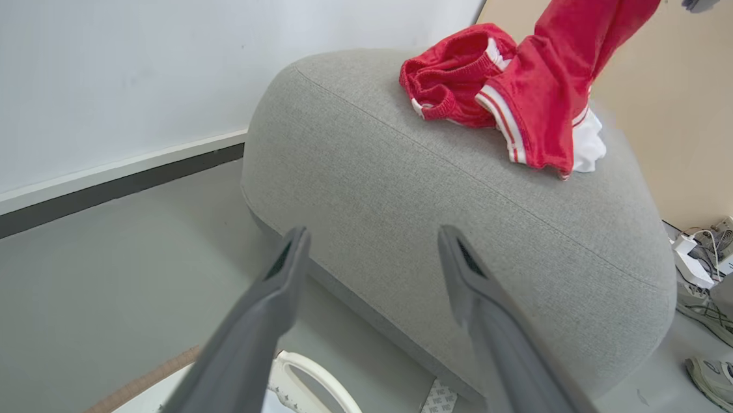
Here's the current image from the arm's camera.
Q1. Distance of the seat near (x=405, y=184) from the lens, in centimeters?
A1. about 34.5 cm

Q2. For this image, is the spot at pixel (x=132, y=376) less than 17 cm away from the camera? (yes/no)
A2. no

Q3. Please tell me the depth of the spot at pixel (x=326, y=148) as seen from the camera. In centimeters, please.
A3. about 37.5 cm

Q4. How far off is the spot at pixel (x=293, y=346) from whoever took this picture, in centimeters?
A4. about 45.5 cm

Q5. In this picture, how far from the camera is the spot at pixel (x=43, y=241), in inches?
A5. about 17.4 in

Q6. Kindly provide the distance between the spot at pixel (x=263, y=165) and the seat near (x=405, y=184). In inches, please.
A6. about 8.1 in

